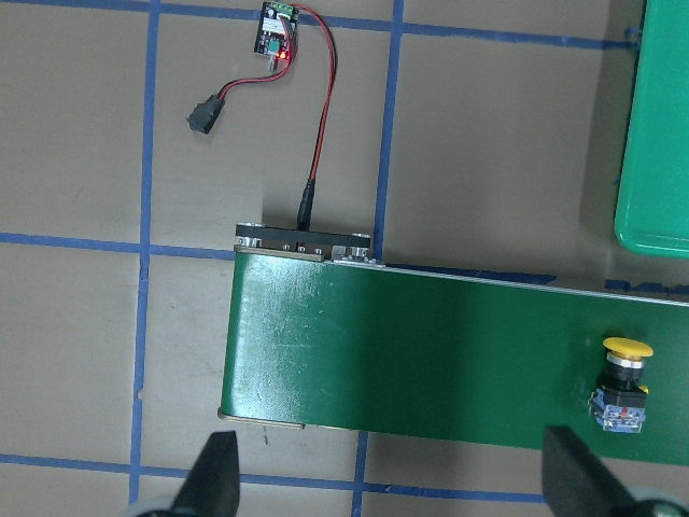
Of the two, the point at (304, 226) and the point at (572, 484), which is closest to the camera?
point at (572, 484)
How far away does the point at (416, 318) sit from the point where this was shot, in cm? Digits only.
44.6
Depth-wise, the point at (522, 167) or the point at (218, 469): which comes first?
point at (218, 469)
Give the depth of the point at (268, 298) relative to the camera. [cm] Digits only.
44.3
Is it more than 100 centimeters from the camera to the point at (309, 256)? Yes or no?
No.
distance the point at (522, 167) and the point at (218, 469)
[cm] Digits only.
46.0
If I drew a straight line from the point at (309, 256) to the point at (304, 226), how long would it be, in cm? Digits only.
7.4
